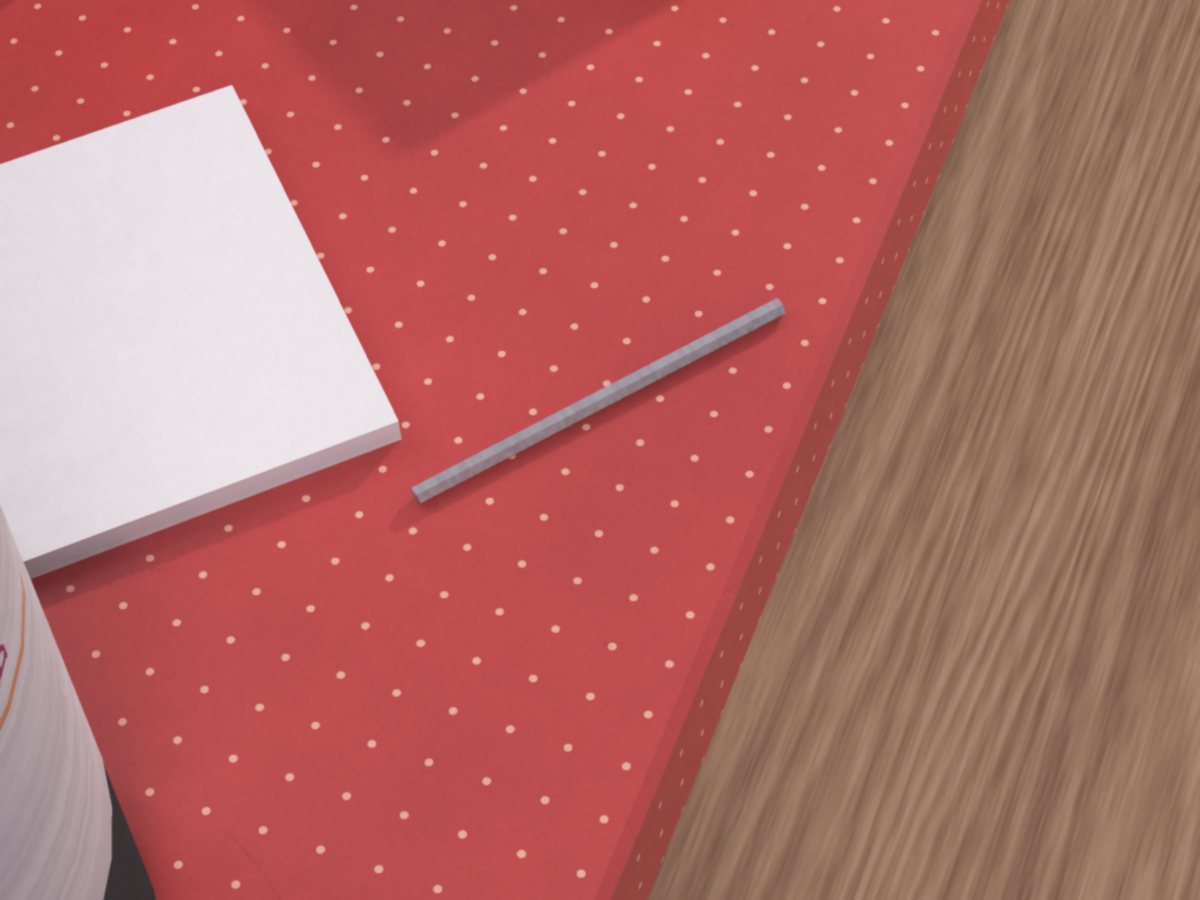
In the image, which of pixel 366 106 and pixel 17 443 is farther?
pixel 366 106

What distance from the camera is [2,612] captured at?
0.30 meters

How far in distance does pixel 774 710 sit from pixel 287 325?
824mm

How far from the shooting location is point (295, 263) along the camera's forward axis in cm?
45.3

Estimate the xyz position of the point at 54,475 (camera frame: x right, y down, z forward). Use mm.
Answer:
(-89, 4, 429)

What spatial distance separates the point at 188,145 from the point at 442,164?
4.5cm

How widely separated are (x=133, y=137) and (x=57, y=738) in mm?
176

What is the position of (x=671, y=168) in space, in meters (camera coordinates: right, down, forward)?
(0.013, -0.050, 0.469)

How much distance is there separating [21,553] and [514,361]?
0.287 ft

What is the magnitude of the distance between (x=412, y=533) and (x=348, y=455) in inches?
0.73

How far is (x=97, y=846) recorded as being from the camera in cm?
34.3

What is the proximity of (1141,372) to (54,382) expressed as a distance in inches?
38.70

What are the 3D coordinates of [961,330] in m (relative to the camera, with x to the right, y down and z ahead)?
(0.188, -0.062, 1.371)

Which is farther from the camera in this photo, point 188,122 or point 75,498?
point 188,122

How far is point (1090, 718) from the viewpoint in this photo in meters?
1.24

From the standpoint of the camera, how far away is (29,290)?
1.482ft

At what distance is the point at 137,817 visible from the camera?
39.8 cm

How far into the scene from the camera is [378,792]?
0.40m

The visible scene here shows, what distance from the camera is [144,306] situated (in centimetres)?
44.9

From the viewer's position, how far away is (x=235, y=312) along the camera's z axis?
447 millimetres
